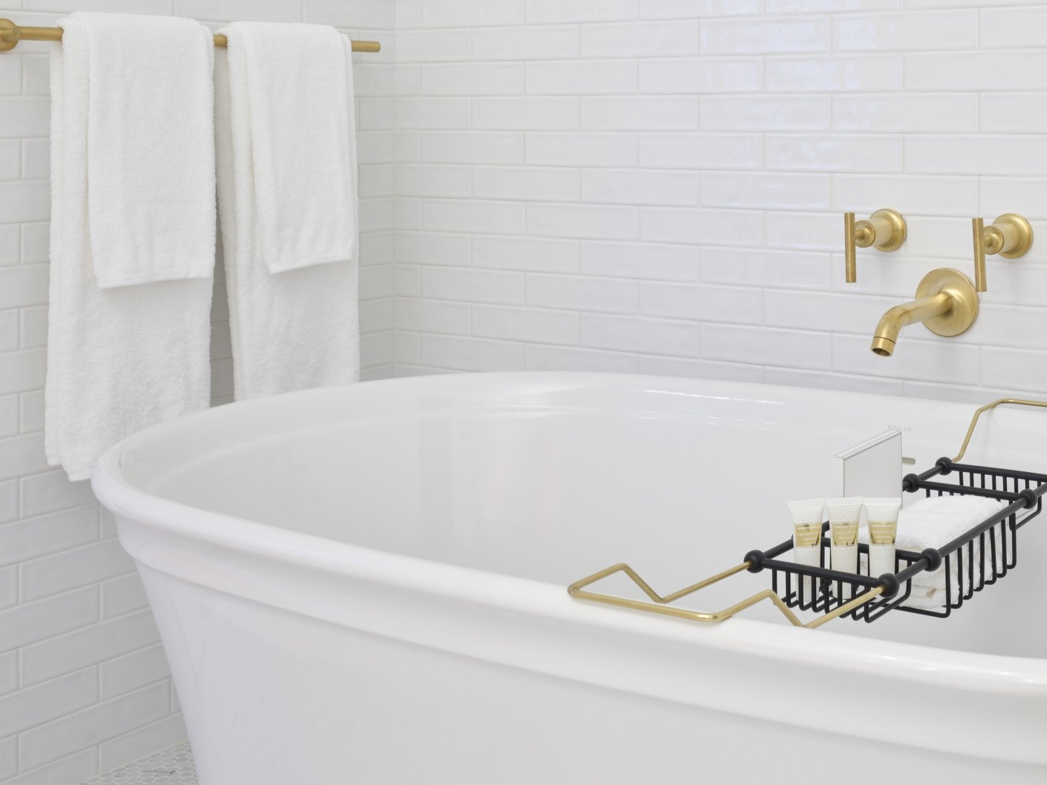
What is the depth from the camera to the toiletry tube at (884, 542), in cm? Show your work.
Opposite edges: (882, 497), (882, 575)
True size parallel to the image plane: about 9.5 cm
Size in pixels = 575 - 497 = 78 px
Focal length: about 1490 px
Distance from the camera = focal length * true size / size in pixels = 1490 * 9.5 / 78 = 181.5 cm
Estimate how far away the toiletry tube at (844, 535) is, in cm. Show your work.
Opposite edges: (844, 498), (844, 572)
True size parallel to the image plane: about 9.0 cm
Size in pixels = 572 - 498 = 74 px
Distance from the camera = focal length * true size / size in pixels = 1490 * 9.0 / 74 = 181.2 cm
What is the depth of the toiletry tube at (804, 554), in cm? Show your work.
Opposite edges: (806, 499), (806, 606)
True size parallel to the image plane: about 13.2 cm
Size in pixels = 606 - 499 = 107 px
Distance from the camera = focal length * true size / size in pixels = 1490 * 13.2 / 107 = 183.8 cm
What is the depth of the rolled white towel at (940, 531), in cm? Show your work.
Opposite edges: (940, 495), (940, 608)
True size parallel to the image plane: about 15.0 cm
Size in pixels = 608 - 495 = 113 px
Distance from the camera = focal length * true size / size in pixels = 1490 * 15.0 / 113 = 197.8 cm
